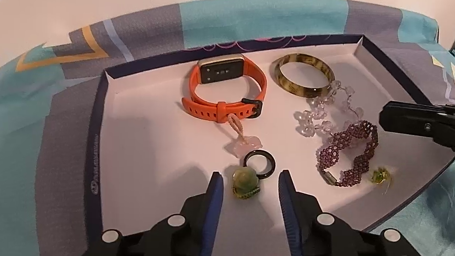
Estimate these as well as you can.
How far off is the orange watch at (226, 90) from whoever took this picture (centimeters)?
The orange watch at (226, 90) sits 20.0 cm from the camera.

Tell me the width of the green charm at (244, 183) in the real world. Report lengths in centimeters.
The estimated width of the green charm at (244, 183) is 1.7 cm.

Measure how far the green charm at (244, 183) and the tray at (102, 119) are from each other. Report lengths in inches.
The tray at (102, 119) lies at a distance from the green charm at (244, 183) of about 4.7 in.

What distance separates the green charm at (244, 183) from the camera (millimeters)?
The camera sees the green charm at (244, 183) at a depth of 137 mm.

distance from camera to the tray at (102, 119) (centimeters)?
The tray at (102, 119) lies at roughly 14.8 cm from the camera.

